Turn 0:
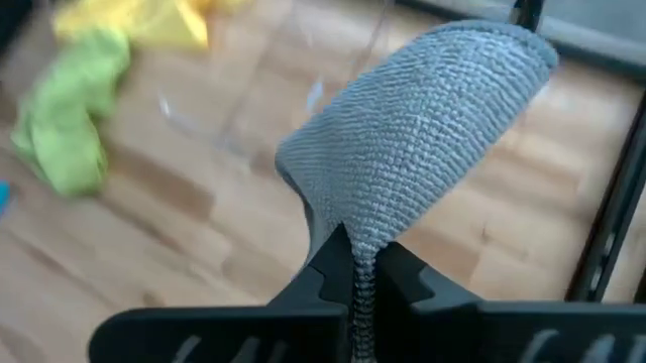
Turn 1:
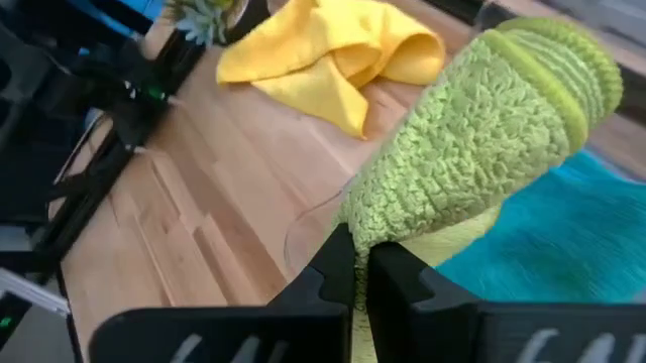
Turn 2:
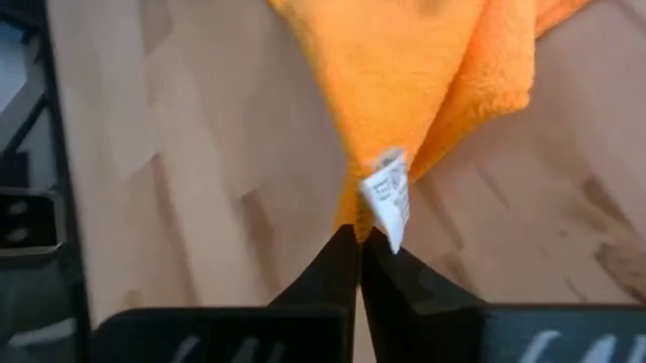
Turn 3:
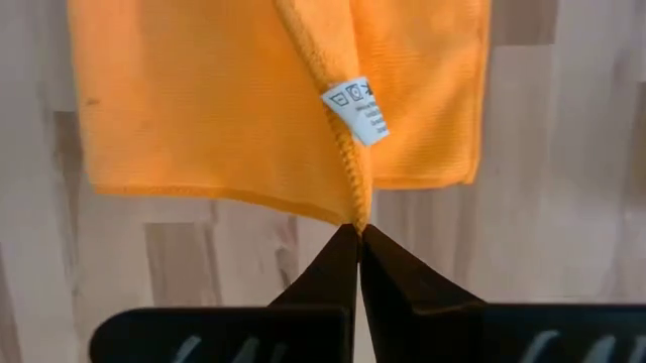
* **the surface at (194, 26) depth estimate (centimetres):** 15.5
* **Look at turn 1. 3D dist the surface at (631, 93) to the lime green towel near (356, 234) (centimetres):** 26.8
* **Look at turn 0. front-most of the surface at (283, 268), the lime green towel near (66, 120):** surface at (283, 268)
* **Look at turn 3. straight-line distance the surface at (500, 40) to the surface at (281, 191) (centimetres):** 13.3
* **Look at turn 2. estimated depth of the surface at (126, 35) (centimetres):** 22.8
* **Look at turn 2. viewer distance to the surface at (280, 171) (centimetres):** 15.2
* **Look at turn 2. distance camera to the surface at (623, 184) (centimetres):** 9.5
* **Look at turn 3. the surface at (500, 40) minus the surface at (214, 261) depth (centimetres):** -2.5
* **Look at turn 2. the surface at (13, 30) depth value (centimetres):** 28.7
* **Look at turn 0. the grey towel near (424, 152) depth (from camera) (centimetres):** 9.2
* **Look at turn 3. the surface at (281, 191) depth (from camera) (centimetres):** 16.1
